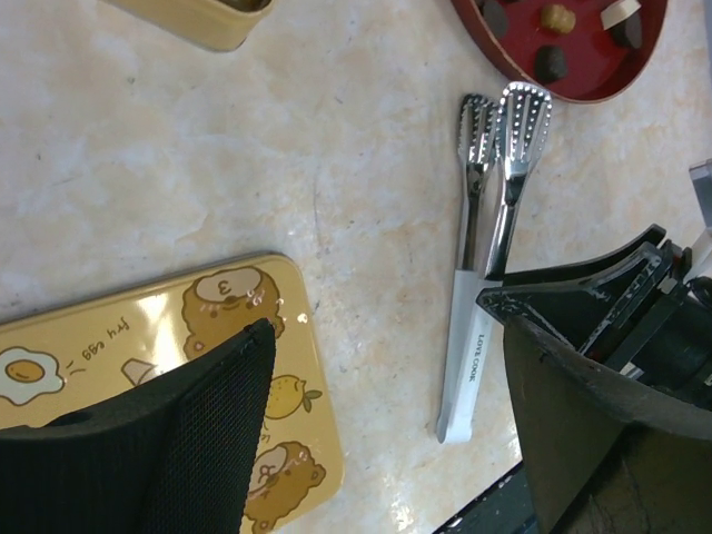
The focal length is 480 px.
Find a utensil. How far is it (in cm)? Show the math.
Position in the image: (471, 323)
Edge pixels: (459, 441), (485, 96)
Apparent size = √((485 - 459)² + (441 - 96)²) = 346 px
True size ≈ 28.5 cm
Depth = focal length · true size / apparent size = 480 · 28.5 / 346 = 39.5 cm
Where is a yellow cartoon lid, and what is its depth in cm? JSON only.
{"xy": [52, 362], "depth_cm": 24.8}
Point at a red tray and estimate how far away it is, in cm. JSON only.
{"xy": [605, 66], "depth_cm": 48.1}
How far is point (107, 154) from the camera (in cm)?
26.4
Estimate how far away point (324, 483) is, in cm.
33.9
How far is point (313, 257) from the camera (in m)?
0.334
